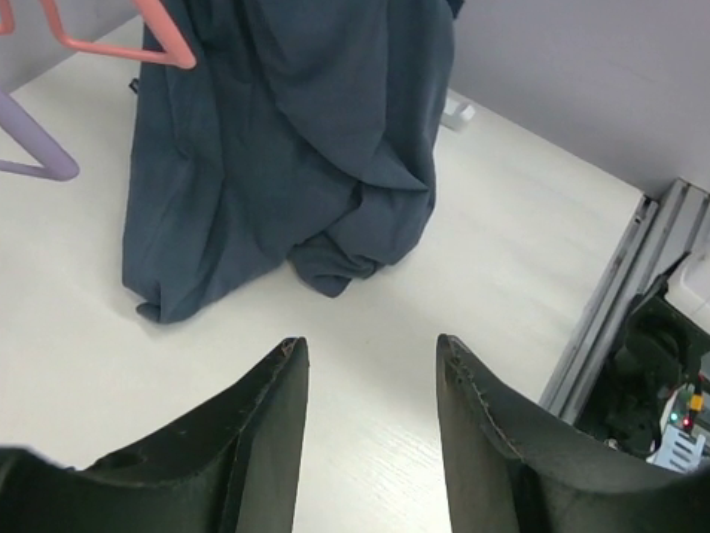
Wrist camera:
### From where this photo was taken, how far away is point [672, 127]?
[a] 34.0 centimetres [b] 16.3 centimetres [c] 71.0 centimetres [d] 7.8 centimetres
c

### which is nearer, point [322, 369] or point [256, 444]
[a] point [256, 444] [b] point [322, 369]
a

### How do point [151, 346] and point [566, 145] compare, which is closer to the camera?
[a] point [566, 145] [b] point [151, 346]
b

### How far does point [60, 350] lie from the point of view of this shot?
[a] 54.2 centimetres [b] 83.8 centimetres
a

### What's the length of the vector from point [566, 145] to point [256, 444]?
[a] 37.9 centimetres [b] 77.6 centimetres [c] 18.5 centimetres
b

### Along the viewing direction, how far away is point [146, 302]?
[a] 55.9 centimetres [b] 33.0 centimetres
a

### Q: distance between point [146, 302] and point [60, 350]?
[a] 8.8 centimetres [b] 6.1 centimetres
a

